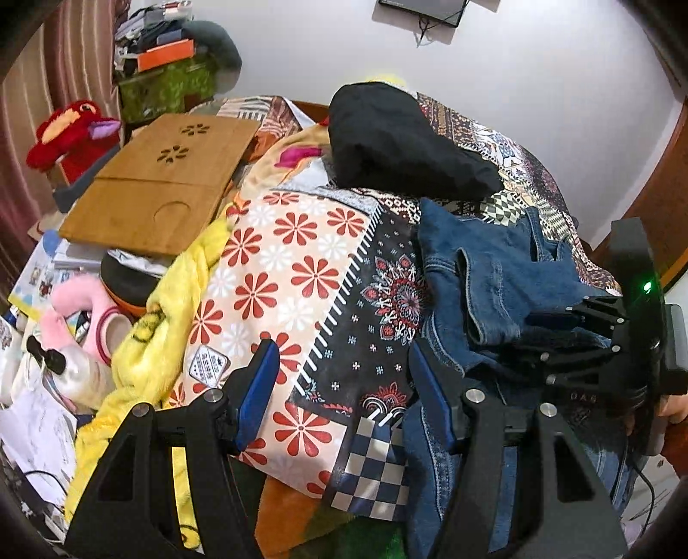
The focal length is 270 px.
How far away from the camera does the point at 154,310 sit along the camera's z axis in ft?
0.649

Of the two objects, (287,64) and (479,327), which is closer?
(479,327)

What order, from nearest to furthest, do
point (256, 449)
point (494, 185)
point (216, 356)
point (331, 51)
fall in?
point (256, 449) < point (216, 356) < point (494, 185) < point (331, 51)

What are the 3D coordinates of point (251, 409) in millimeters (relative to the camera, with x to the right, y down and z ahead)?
(-31, 44, 77)

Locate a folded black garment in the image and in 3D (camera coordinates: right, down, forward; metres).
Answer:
(400, 142), at (0.070, -0.171, 0.298)

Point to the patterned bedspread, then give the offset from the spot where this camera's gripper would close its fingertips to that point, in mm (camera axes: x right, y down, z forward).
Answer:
(300, 267), offset (-37, -43, 86)

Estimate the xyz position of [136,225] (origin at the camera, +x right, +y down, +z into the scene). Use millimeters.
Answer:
(-342, -85, 329)

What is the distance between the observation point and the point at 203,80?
3.235 feet

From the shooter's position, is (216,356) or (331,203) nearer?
(216,356)

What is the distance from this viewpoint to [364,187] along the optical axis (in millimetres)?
348

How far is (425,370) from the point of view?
0.094 meters

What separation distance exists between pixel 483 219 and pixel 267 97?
2.722ft

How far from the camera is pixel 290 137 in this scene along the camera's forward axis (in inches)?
19.96

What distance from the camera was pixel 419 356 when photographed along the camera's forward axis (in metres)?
0.102

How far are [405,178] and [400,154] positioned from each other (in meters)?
0.034

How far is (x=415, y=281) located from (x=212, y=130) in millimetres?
626

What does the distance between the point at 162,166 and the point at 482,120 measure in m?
1.543

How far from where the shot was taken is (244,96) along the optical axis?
4.021ft

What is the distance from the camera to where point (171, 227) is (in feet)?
1.147
